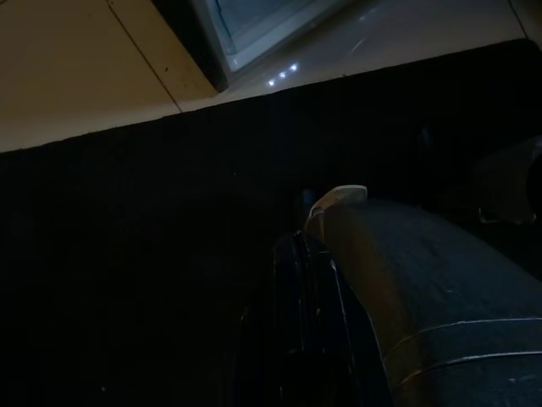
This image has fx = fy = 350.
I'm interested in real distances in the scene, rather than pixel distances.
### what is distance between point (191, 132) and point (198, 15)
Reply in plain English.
Straight line: 31.6 cm.

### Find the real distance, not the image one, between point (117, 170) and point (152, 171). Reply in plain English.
About 6.0 cm, straight-line.

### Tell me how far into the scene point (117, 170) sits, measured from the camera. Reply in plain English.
Somewhere near 60.6 cm.

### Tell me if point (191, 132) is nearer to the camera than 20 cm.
No.

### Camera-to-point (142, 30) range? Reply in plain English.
59.6 cm.

